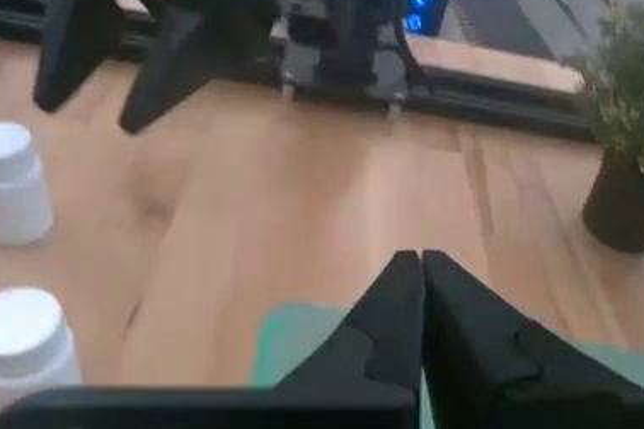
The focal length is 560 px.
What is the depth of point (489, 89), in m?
0.609
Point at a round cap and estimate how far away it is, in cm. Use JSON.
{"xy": [16, 326], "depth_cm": 23.5}
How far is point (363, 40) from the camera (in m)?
0.529
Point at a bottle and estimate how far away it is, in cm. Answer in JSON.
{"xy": [4, 172], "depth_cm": 31.4}
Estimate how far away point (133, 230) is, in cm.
37.8
